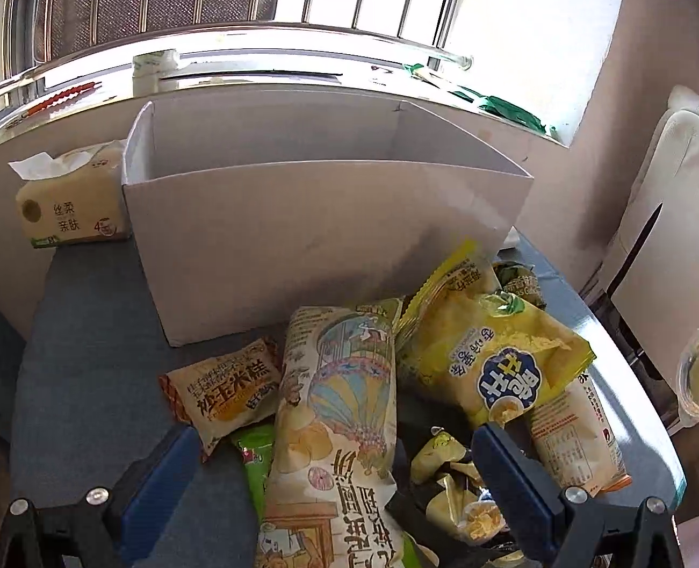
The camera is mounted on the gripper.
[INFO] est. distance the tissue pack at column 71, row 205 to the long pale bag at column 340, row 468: 0.314 m
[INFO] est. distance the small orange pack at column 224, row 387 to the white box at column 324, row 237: 0.101 m
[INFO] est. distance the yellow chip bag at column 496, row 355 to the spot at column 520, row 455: 0.097 m
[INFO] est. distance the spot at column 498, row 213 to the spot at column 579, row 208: 0.744 m
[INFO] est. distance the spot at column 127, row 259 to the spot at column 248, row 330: 0.146 m
